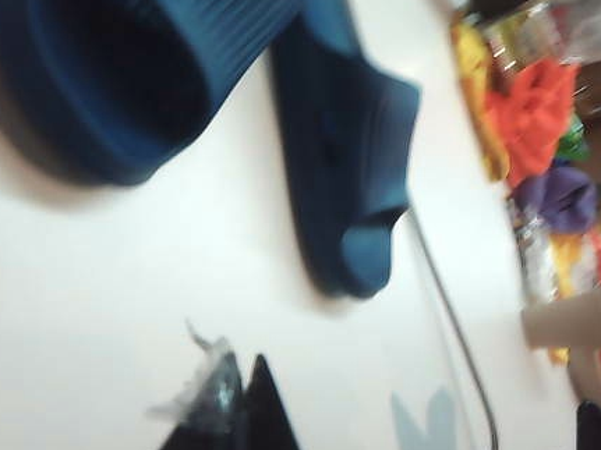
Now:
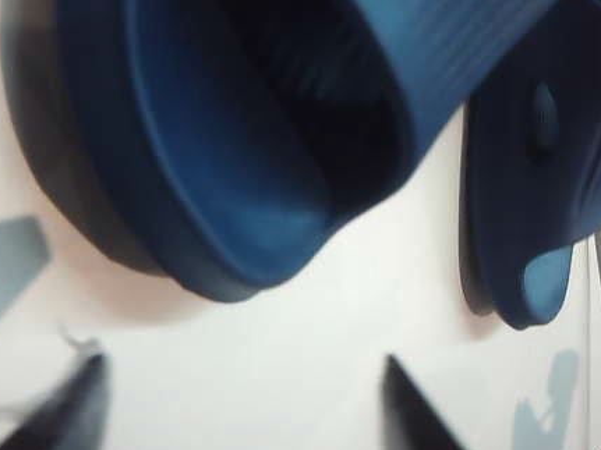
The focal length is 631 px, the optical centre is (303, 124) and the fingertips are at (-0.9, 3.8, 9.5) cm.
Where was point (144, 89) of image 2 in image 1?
[39, 34]
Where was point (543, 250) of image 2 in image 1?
[353, 223]
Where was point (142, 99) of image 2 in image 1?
[39, 38]
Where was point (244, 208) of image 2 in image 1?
[109, 121]
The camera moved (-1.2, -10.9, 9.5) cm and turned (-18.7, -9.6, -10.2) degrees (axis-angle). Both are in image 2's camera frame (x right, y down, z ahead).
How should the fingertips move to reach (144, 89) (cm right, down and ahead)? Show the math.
Match in image 1: (39, 34)
Lens distortion: small
Without the rotation = (39, 34) rotated by (18.7, 9.6, 10.2) degrees = (173, -224)
Disparity in y = -224 - 89 = -313 px
Pixels from centre = -224 - 124 = -348 px
Depth = (focal length · move down - pixels from centre · move ahead) / disparity = (631 · (-10.9) - (-348) · 9.5) / (-313) = (-6877.9 - (-3306)) / (-313) = -3571.9 / (-313) = 11.4 cm
Right of the camera = (x - centre x) · depth / focal length = (144 - 303) · 11.4 / 631 = -2.9 cm
Down from the camera = (y - centre y) · depth / focal length = (89 - 124) · 11.4 / 631 = -0.6 cm
From the fingertips = (right, down, depth) - fingertips = (-2.9, -0.6, 11.4) - (-0.9, 3.8, 9.5) = (-2.0, -4.4, 1.9) cm
Would closing now pinch that exact spot? no
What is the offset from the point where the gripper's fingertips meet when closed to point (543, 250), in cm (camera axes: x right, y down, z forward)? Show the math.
Match in image 1: (353, 223)
Lens distortion: small
Without the rotation = (353, 223) rotated by (18.7, 9.6, 10.2) degrees = (462, 33)
Disparity in y = 33 - 250 = -217 px
Pixels from centre = 33 - 124 = -91 px
Depth = (focal length · move down - pixels from centre · move ahead) / disparity = (631 · (-10.9) - (-91) · 9.5) / (-217) = (-6877.9 - (-864.5)) / (-217) = -6013.4 / (-217) = 27.7 cm
Right of the camera = (x - centre x) · depth / focal length = (543 - 303) · 27.7 / 631 = 10.5 cm
Down from the camera = (y - centre y) · depth / focal length = (250 - 124) · 27.7 / 631 = 5.5 cm
From the fingertips = (right, down, depth) - fingertips = (10.5, 5.5, 27.7) - (-0.9, 3.8, 9.5) = (11.4, 1.7, 18.2) cm
Would closing now pinch that exact spot? no
